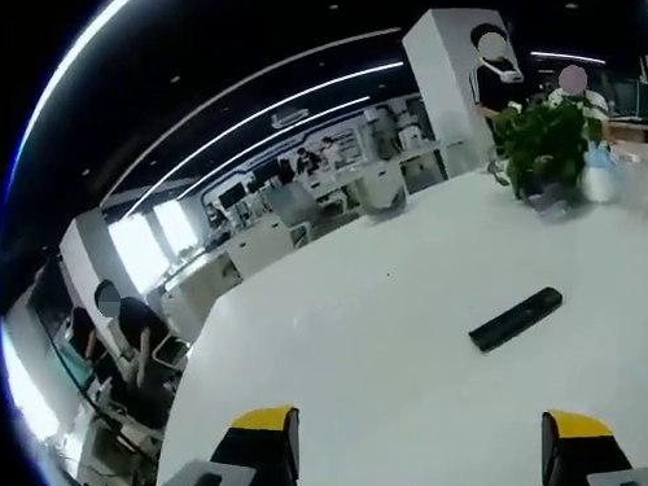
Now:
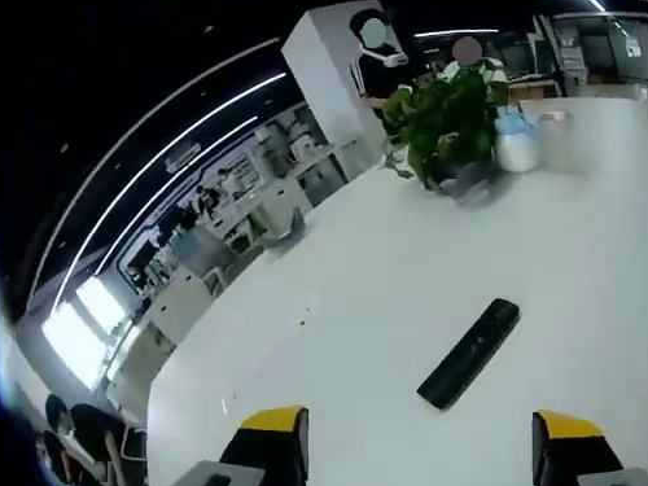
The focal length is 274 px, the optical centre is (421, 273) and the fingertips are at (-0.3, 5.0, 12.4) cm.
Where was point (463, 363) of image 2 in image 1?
[511, 323]
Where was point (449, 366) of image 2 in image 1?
[500, 321]
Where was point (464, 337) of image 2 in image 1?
[515, 307]
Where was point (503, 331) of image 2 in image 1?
[546, 310]
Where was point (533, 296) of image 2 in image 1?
[577, 293]
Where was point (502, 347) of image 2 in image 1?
[542, 321]
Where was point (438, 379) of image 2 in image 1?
[490, 328]
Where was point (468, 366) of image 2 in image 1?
[514, 326]
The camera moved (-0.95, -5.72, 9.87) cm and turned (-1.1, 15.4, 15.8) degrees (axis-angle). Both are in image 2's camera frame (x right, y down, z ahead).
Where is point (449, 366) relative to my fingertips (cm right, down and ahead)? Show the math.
Match in image 1: (500, 321)
Lens distortion: small
Without the rotation = (500, 321) rotated by (1.1, -15.4, -15.8) degrees = (434, 301)
Shift in y = 301 - 366 = -65 px
Pixels from centre = 301 - 273 = 28 px
Depth = (focal length * move down - pixels from centre * move ahead) / shift = (274 * (-5.72) - 28 * 9.87) / (-65) = (-1567.28 - 276.36) / (-65) = -1843.64 / (-65) = 28.4 cm
Right of the camera ≈ 3.0 cm
Down from the camera ≈ 10.1 cm
Offset = (right, down, depth) - fingertips = (3.0, 10.1, 28.4) - (-0.3, 5.0, 12.4) = (3.3, 5.1, 16.0) cm
Between the fingers? no
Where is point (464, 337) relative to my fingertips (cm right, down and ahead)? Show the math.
Match in image 1: (515, 307)
Lens distortion: small
Without the rotation = (515, 307) rotated by (1.1, -15.4, -15.8) degrees = (443, 284)
Shift in y = 284 - 337 = -53 px
Pixels from centre = 284 - 273 = 11 px
Depth = (focal length * move down - pixels from centre * move ahead) / shift = (274 * (-5.72) - 11 * 9.87) / (-53) = (-1567.28 - 108.57) / (-53) = -1675.85 / (-53) = 31.6 cm
Right of the camera ≈ 5.1 cm
Down from the camera ≈ 7.7 cm
Offset = (right, down, depth) - fingertips = (5.1, 7.7, 31.6) - (-0.3, 5.0, 12.4) = (5.4, 2.7, 19.2) cm
Between the fingers? no
